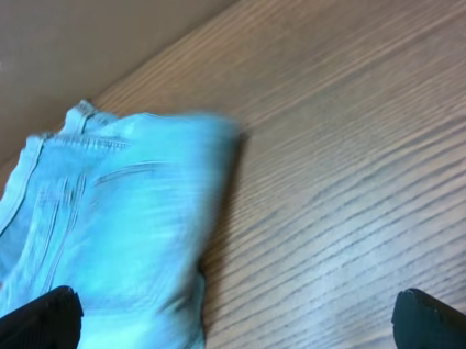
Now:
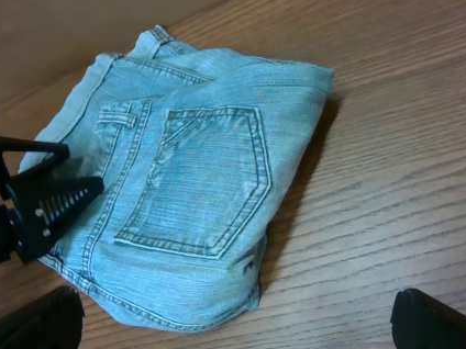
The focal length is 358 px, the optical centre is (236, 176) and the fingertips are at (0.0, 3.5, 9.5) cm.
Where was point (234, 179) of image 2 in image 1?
[155, 230]
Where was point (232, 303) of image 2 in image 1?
out of view
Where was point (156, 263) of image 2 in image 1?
[98, 325]
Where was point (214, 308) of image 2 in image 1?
out of view
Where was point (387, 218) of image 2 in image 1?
[304, 240]
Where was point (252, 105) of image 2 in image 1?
[165, 160]
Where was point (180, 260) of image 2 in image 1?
[115, 317]
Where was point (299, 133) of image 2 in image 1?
[208, 178]
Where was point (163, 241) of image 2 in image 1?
[97, 302]
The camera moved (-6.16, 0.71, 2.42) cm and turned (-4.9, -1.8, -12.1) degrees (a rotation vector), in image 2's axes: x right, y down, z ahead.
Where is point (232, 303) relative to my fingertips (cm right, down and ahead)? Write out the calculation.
Same point in image 1: out of view, so can't triangulate
Estimated depth ≈ 25.7 cm
Right of the camera = (x - centre x) * depth / focal length = (232 - 236) * 25.7 / 358 = -0.3 cm
Down from the camera = (y - centre y) * depth / focal length = (303 - 176) * 25.7 / 358 = 9.1 cm
Offset = (right, down, depth) - fingertips = (-0.3, 9.1, 25.7) - (0.0, 3.5, 9.5) = (-0.3, 5.6, 16.2) cm
Between the fingers? no
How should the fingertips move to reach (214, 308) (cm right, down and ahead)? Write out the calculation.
Same point in image 1: out of view, so can't triangulate
Estimated depth ≈ 25.5 cm
Right of the camera = (x - centre x) * depth / focal length = (214 - 236) * 25.5 / 358 = -1.6 cm
Down from the camera = (y - centre y) * depth / focal length = (308 - 176) * 25.5 / 358 = 9.4 cm
Offset = (right, down, depth) - fingertips = (-1.6, 9.4, 25.5) - (0.0, 3.5, 9.5) = (-1.6, 5.9, 16.0) cm
Between the fingers? no
